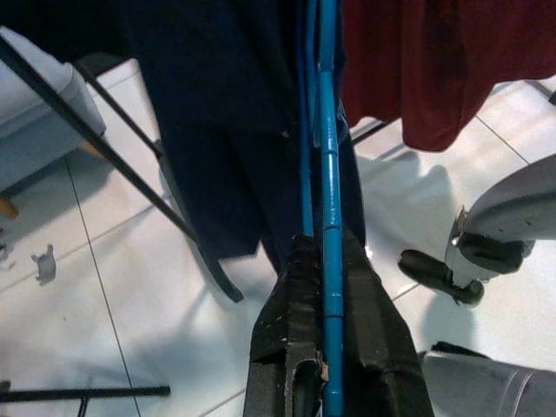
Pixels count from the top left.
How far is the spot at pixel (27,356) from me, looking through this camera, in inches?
33.1 in.
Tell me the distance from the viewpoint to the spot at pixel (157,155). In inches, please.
33.2 in.
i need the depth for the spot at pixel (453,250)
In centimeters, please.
51.2 cm.
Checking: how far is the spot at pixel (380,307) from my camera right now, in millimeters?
67 mm.
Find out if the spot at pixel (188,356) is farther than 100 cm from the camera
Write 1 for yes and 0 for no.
0
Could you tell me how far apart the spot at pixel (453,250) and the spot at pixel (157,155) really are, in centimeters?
66.8 cm.
